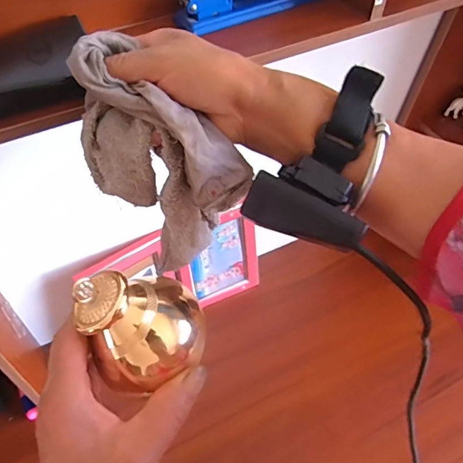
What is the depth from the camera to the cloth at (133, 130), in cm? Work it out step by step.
Edges: (72, 47), (211, 241)
Real size across the line of sight: about 16.9 cm
Size in pixels = sqrt((211 - 72)^2 + (241 - 47)^2) = 239 px
Focal length: about 450 px
Distance from the camera = focal length * real size / size in pixels = 450 * 16.9 / 239 = 31.8 cm
